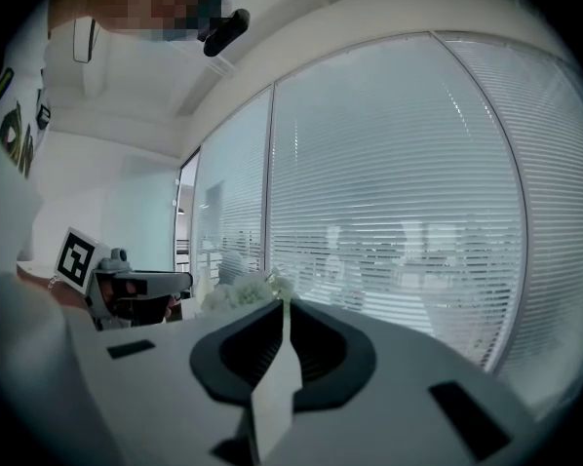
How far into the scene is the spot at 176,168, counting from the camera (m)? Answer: Estimated at 1.917 m.
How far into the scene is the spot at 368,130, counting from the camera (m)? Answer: Estimated at 0.481 m.
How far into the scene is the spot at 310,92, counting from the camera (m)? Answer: Estimated at 0.636 m.
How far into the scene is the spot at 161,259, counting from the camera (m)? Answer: Estimated at 1.817 m.
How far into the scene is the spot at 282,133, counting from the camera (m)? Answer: Estimated at 0.739 m.
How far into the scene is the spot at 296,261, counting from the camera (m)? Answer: Estimated at 0.667 m.
